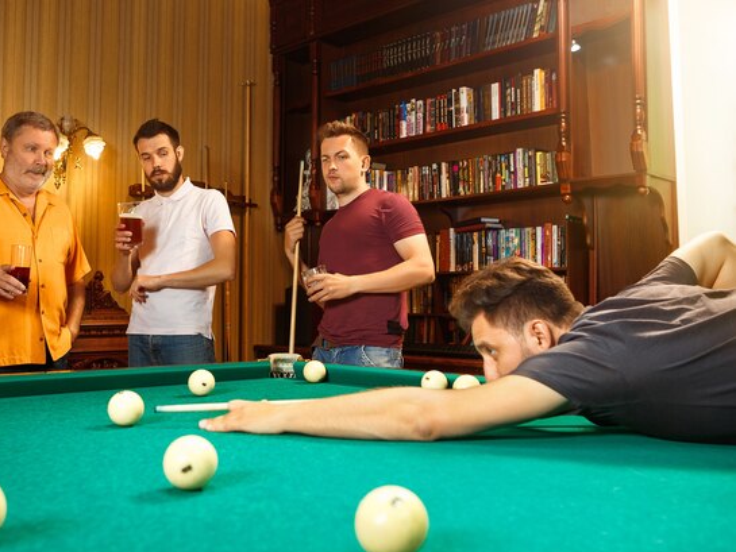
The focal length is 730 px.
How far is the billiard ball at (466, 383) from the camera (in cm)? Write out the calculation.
Edges: (451, 385), (479, 380)
True span ≈ 7.9 cm
Span in pixels = √((479 - 451)² + (385 - 380)²) = 28 px
Depth = focal length × true span / span in pixels = 730 × 7.9 / 28 = 206.0 cm
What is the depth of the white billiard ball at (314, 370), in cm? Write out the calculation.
Edges: (302, 371), (327, 371)
True span ≈ 8.0 cm
Span in pixels = 327 - 302 = 25 px
Depth = focal length × true span / span in pixels = 730 × 8.0 / 25 = 233.6 cm
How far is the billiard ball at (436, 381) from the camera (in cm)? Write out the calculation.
Edges: (420, 382), (448, 382)
True span ≈ 7.8 cm
Span in pixels = 448 - 420 = 28 px
Depth = focal length × true span / span in pixels = 730 × 7.8 / 28 = 203.4 cm
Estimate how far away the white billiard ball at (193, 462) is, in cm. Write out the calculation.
Edges: (189, 434), (189, 490)
True span ≈ 8.0 cm
Span in pixels = 490 - 434 = 56 px
Depth = focal length × true span / span in pixels = 730 × 8.0 / 56 = 104.3 cm
